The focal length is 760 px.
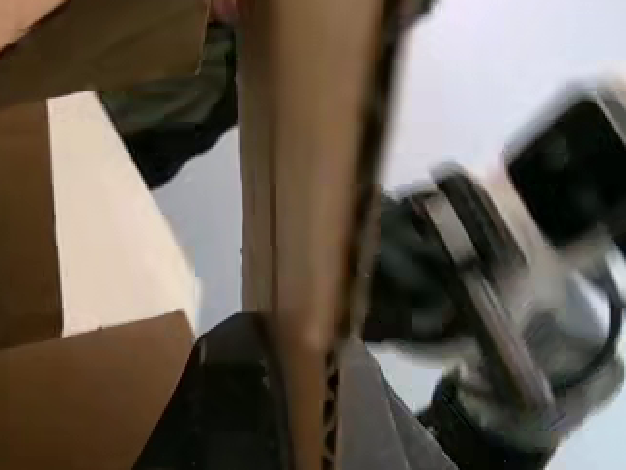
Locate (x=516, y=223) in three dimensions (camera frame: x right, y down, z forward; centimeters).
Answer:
(6.7, -0.3, 26.9)

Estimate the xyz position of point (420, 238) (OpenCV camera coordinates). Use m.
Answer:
(0.034, 0.002, 0.261)

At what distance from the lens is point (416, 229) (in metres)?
0.264

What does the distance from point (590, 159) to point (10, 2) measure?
23.2cm

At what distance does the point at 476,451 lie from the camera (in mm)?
374

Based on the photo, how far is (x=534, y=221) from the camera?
27.2 centimetres

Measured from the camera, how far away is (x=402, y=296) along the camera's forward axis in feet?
0.851

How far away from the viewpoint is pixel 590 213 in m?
0.259

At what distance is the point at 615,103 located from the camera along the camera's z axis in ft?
0.834

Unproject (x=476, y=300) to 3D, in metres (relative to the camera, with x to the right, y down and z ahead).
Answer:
(0.051, 0.021, 0.251)

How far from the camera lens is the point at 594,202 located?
0.258m

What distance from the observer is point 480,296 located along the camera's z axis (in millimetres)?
251

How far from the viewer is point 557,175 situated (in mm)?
268
